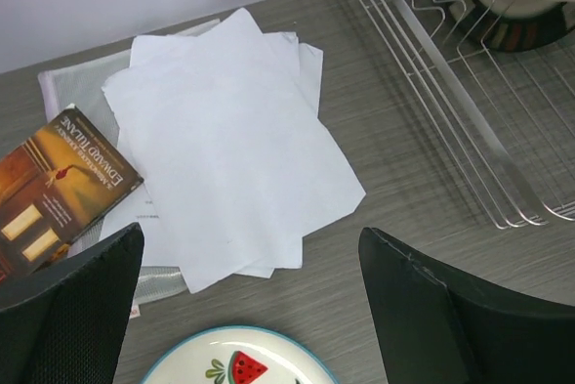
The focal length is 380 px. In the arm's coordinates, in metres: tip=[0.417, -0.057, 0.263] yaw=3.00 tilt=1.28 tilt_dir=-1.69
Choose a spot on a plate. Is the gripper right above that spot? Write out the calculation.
Plate: pixel (233, 371)
Where the gripper would land: (275, 305)
Error right in the picture ~ -0.038 m
Error up in the picture ~ -0.059 m
Picture right, in the arm's axes = (cos(yaw), sin(yaw)) = (cos(3.00), sin(3.00)) = (-0.990, 0.141)
Picture up, in the arm's axes = (-sin(yaw), cos(yaw)) = (-0.141, -0.990)
Move = error right * picture right + error up * picture up = -0.038 * (-0.990, 0.141) + (-0.059) * (-0.141, -0.990) = (0.046, 0.053) m
Goal = tip + move = (0.417, -0.057) + (0.046, 0.053) = (0.463, -0.004) m
Length of the move = sqrt(0.046**2 + 0.053**2) = 0.070 m
Lined up (within 0.02 m)? 0.070 >= 0.02, so no
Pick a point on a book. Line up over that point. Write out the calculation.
Book: pixel (20, 214)
Where the gripper would land: (275, 305)
Error right in the picture ~ -0.266 m
Error up in the picture ~ 0.091 m
Picture right, in the arm's axes = (cos(yaw), sin(yaw)) = (cos(3.00), sin(3.00)) = (-0.990, 0.141)
Picture up, in the arm's axes = (-sin(yaw), cos(yaw)) = (-0.141, -0.990)
Move = error right * picture right + error up * picture up = -0.266 * (-0.990, 0.141) + 0.091 * (-0.141, -0.990) = (0.251, -0.128) m
Goal = tip + move = (0.417, -0.057) + (0.251, -0.128) = (0.668, -0.185) m
Length of the move = sqrt(0.251**2 + (-0.128)**2) = 0.282 m
Lined up to begin with (within 0.02 m)? 0.282 >= 0.02, so no
